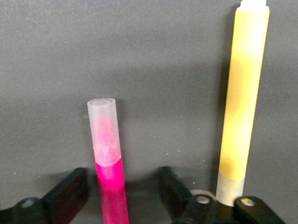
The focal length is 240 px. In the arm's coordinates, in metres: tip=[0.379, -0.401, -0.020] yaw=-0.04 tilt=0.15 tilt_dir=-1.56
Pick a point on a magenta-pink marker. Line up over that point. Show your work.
Magenta-pink marker: pixel (107, 174)
Going straight down, the gripper lands at: (124, 186)
Offset right in the image ≈ -0.007 m
Offset up in the image ≈ 0.024 m
Image right, in the arm's axes = (cos(yaw), sin(yaw)) = (cos(-0.04), sin(-0.04)) = (0.999, -0.040)
Image up, in the arm's axes = (-sin(yaw), cos(yaw)) = (0.040, 0.999)
Move = offset right × image right + offset up × image up = -0.007 × (0.999, -0.040) + 0.024 × (0.040, 0.999) = (-0.006, 0.024) m
New position = tip + move = (0.379, -0.401) + (-0.006, 0.024) = (0.373, -0.377) m
Length of the move = √((-0.006)² + 0.024²) = 0.025 m
Lined up before moving (within 0.02 m)? 0.025 ≥ 0.02, so no
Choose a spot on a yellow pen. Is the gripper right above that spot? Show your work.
Yellow pen: pixel (244, 100)
Going straight down, the gripper lands at: (124, 186)
Offset right in the image ≈ 0.066 m
Offset up in the image ≈ 0.066 m
Image right, in the arm's axes = (cos(yaw), sin(yaw)) = (cos(-0.04), sin(-0.04)) = (0.999, -0.040)
Image up, in the arm's axes = (-sin(yaw), cos(yaw)) = (0.040, 0.999)
Move = offset right × image right + offset up × image up = 0.066 × (0.999, -0.040) + 0.066 × (0.040, 0.999) = (0.069, 0.063) m
New position = tip + move = (0.379, -0.401) + (0.069, 0.063) = (0.448, -0.338) m
Length of the move = √(0.069² + 0.063²) = 0.093 m
Lined up (within 0.02 m)? 0.093 ≥ 0.02, so no
